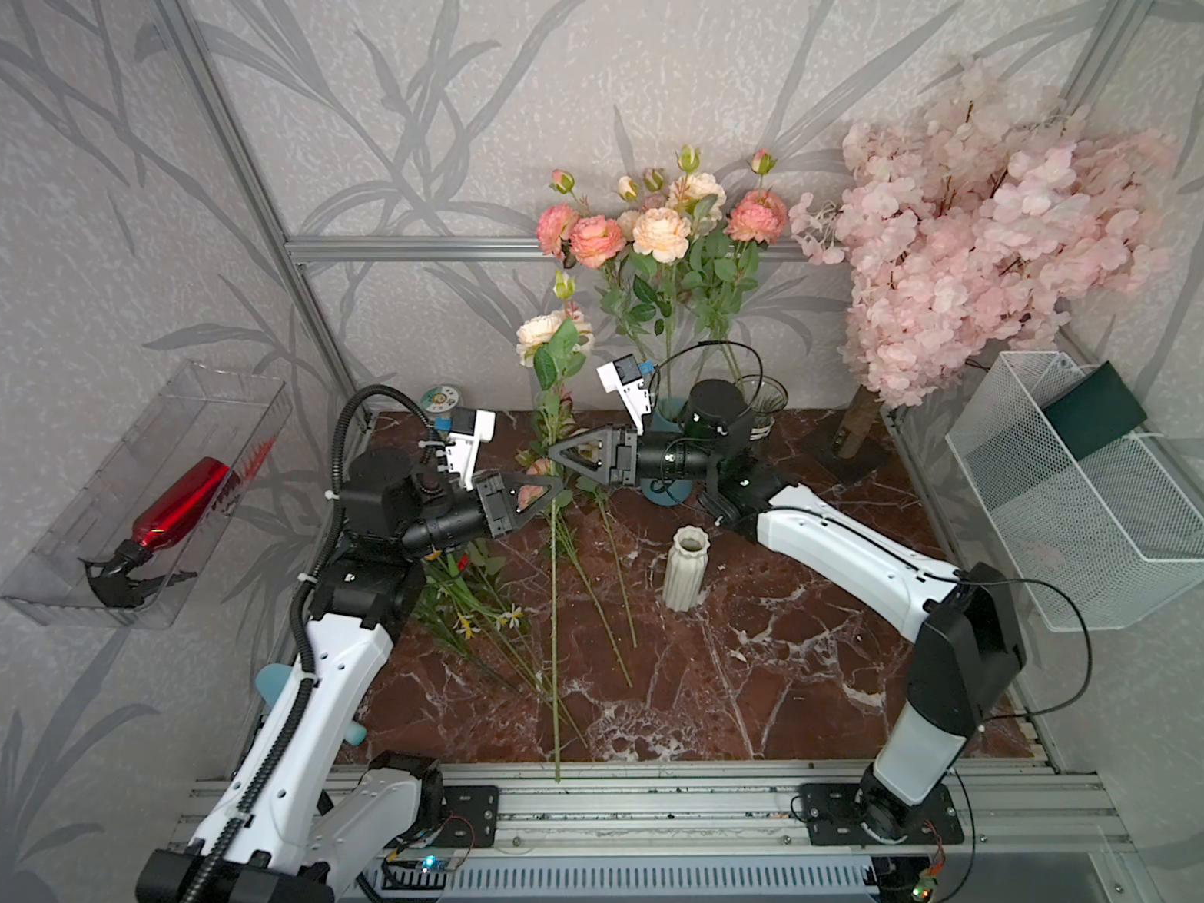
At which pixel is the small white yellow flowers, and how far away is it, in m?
(462, 627), 0.853 m
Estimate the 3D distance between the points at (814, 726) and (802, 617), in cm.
17.2
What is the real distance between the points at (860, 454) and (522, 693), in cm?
79.0
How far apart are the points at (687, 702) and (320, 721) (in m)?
0.561
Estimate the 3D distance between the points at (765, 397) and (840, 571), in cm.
52.3
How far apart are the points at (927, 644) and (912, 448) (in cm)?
89.1
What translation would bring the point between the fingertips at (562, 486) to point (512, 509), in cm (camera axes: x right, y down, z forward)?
-5.2, 2.4, -3.3
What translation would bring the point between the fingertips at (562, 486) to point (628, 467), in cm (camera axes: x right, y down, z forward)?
7.5, -2.2, -2.8
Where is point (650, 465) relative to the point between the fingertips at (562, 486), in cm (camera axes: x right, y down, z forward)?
10.1, -2.5, -0.5
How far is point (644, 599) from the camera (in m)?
0.958
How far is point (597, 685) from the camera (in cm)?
86.4
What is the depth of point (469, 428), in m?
0.612
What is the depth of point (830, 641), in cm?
91.0
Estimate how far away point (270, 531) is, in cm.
93.9
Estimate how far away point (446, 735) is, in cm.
82.0
